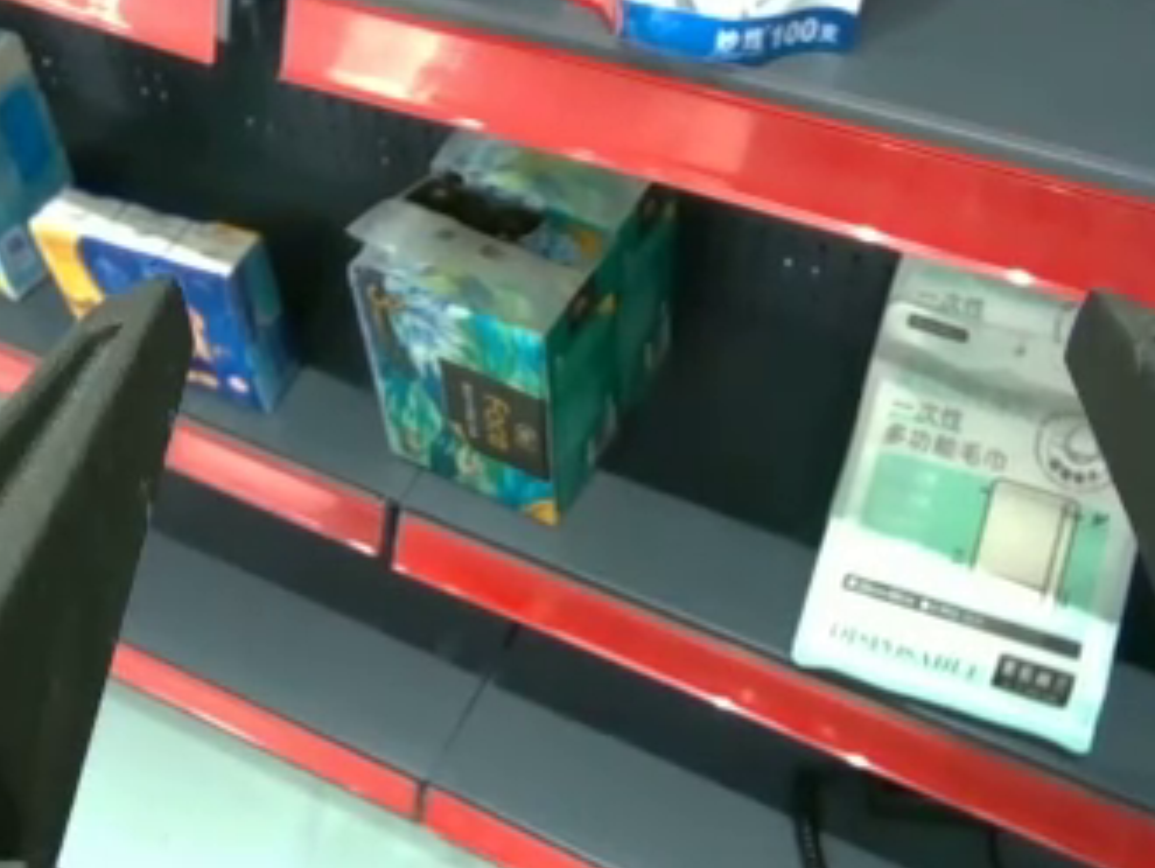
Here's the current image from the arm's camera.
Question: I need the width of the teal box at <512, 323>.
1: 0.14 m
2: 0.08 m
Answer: 1: 0.14 m

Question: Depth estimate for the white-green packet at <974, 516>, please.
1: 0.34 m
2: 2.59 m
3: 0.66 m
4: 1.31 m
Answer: 3: 0.66 m

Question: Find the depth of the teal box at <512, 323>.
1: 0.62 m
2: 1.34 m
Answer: 1: 0.62 m

